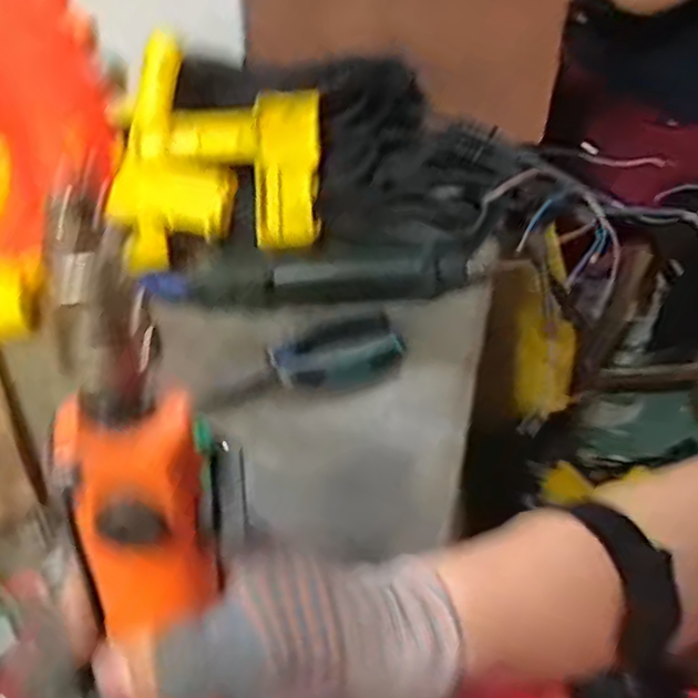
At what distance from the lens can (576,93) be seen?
1192 millimetres

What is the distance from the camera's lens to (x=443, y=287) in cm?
57.5

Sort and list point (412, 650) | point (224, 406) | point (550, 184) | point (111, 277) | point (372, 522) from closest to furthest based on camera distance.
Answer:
point (111, 277), point (412, 650), point (372, 522), point (224, 406), point (550, 184)

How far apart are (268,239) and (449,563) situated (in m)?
0.356

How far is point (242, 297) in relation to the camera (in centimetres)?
57.5

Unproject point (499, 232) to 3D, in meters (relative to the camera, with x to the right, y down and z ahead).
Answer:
(0.117, -0.093, 0.651)

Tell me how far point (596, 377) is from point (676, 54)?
584mm

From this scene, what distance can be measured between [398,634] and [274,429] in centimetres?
25.3

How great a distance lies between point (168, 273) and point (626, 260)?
3.426ft

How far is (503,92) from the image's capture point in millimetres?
945

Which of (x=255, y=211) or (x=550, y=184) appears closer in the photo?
(x=255, y=211)

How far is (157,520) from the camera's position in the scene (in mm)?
189

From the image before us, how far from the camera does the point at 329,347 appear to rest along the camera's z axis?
1.750ft

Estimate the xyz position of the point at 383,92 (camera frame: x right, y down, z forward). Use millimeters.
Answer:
(23, -208, 642)

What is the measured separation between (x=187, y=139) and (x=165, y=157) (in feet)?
0.078

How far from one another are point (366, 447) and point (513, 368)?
1.660 ft

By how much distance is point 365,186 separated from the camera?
63.8cm

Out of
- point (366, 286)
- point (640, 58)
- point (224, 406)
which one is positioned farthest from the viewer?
point (640, 58)

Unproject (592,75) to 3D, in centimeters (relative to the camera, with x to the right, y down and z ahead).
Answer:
(32.9, -37.9, 115.8)

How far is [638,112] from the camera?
4.019 feet

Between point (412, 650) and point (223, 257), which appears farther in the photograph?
point (223, 257)

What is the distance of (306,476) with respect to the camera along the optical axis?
0.463m

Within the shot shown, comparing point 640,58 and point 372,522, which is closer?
point 372,522
